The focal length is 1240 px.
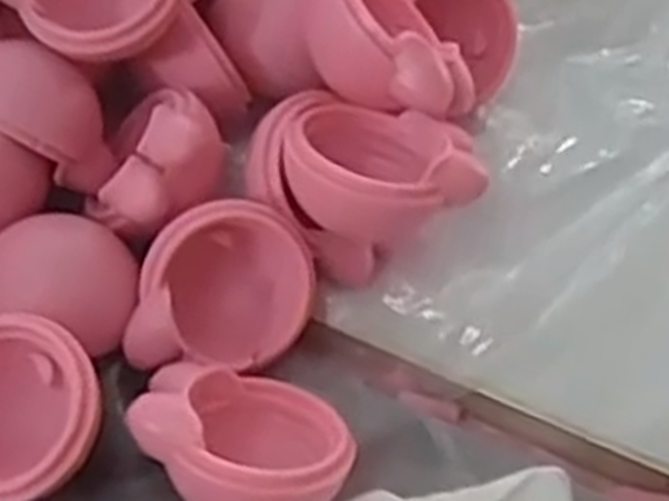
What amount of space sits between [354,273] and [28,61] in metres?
0.069

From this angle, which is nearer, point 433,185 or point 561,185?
point 433,185

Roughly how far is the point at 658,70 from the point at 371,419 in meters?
0.103

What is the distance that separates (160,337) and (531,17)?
0.119 metres

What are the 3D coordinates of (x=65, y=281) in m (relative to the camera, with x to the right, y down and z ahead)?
(-0.044, 0.005, 0.202)

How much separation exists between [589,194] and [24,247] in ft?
0.354

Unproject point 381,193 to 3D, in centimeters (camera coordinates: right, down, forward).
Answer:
(0.7, -0.9, 20.1)

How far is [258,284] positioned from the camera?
0.217 metres

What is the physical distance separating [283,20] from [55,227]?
0.193 feet

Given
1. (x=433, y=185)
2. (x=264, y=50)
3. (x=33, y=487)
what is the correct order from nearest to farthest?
(x=33, y=487), (x=433, y=185), (x=264, y=50)

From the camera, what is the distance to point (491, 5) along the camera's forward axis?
0.246 m

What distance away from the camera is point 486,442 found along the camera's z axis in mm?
210

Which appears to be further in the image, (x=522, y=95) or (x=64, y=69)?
(x=522, y=95)

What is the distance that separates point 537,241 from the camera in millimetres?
235

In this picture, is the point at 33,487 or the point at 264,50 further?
the point at 264,50

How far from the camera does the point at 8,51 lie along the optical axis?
0.212 meters

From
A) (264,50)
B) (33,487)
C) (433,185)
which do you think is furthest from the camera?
(264,50)

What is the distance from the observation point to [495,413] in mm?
213

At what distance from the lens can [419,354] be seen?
21.9cm

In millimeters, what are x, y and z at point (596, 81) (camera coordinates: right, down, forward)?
(54, -35, 261)

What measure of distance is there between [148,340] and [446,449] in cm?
5.3

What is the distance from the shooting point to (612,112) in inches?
10.08

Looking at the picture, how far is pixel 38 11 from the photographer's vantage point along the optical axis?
212 mm
